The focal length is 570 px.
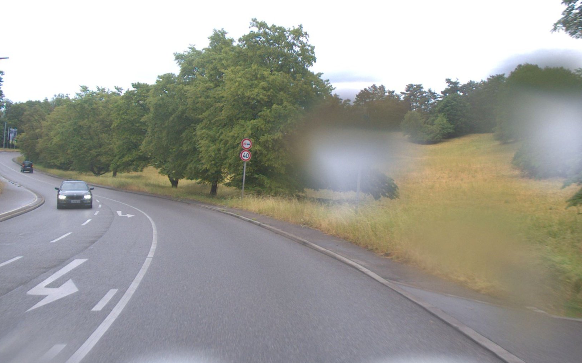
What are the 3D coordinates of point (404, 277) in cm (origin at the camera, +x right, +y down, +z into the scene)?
(196, 158, 992)

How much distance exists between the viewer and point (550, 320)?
6734mm

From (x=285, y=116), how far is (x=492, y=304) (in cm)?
2789

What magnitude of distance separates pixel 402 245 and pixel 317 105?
25.2m

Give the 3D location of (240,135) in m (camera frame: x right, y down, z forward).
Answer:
(-3.07, -2.68, 35.00)

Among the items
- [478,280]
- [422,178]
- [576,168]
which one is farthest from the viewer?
[422,178]

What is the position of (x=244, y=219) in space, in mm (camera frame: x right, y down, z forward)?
(-1938, 1498, 23826)

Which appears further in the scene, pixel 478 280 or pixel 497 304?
pixel 478 280

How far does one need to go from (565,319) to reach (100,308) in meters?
5.75

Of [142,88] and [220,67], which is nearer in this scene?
[220,67]

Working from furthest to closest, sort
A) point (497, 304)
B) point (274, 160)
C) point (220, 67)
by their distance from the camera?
point (220, 67) → point (274, 160) → point (497, 304)

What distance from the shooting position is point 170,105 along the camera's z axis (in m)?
45.4

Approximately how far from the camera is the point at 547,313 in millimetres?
7258

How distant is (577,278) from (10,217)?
22.8 m

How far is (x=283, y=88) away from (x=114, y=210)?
50.2ft

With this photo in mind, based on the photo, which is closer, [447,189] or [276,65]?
[276,65]

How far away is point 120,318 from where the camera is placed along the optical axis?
22.1ft

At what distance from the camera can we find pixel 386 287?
8659mm

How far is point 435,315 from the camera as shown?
6840mm

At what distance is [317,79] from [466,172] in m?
36.5

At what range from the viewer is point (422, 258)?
11602 mm

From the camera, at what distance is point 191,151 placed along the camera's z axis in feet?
146

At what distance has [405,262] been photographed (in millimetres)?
11804
